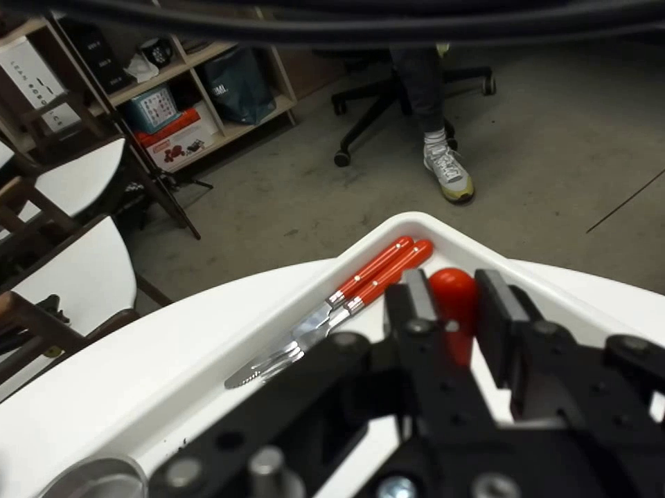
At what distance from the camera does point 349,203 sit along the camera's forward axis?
1871 mm

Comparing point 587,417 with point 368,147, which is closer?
point 587,417

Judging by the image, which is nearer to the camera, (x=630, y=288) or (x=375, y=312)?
(x=630, y=288)

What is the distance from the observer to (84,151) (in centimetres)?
177.5

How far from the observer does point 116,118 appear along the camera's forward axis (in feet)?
5.873

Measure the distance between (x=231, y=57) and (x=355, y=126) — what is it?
56.0 centimetres

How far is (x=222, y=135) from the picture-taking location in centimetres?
218.8

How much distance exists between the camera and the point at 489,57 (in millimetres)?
2347

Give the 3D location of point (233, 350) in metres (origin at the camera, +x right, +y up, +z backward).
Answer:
(-0.083, -0.086, -0.432)

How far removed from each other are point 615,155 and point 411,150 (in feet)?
2.374

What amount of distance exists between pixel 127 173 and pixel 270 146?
77.2cm

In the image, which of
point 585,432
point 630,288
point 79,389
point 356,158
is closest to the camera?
point 585,432

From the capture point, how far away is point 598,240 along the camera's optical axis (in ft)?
4.652

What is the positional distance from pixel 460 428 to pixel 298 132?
93.61 inches

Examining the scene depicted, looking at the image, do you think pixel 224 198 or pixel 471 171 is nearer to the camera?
pixel 471 171

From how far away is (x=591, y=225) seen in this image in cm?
146.3

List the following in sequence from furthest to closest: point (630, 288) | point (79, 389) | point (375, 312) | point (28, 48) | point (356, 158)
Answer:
point (356, 158)
point (28, 48)
point (79, 389)
point (375, 312)
point (630, 288)

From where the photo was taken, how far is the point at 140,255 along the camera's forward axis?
2.078 metres

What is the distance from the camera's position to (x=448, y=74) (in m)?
2.177

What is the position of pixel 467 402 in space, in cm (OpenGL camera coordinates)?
(2.5, -2.8, -9.2)

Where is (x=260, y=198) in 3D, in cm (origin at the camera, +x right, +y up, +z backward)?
(-29.0, 20.5, -208.1)

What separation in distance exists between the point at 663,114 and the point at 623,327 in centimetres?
172.8

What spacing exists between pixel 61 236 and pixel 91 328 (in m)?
0.437
